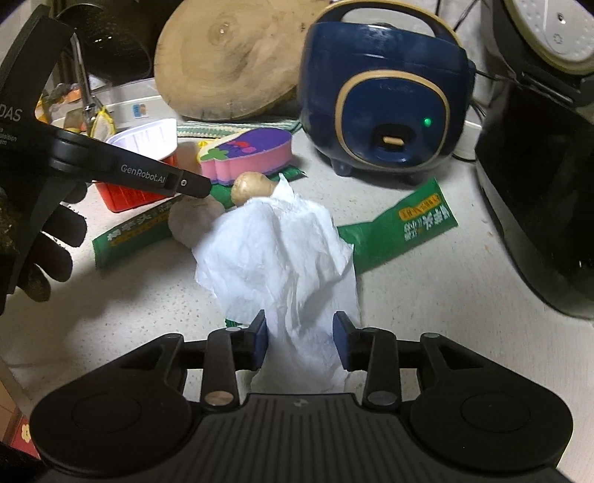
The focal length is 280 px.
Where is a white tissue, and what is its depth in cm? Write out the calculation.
Location: (277, 255)
Endpoints: (236, 321), (352, 263)
Apparent span = sqrt((352 - 236)**2 + (321 - 263)**2) = 130 px
Actual span ~ 7.2 cm
Depth = focal length * actual span / apparent span = 280 * 7.2 / 130 = 15.5 cm
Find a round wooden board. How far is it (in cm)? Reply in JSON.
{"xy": [227, 59], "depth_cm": 38.3}
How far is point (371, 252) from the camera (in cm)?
20.5
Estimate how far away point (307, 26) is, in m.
0.319
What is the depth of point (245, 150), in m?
0.269
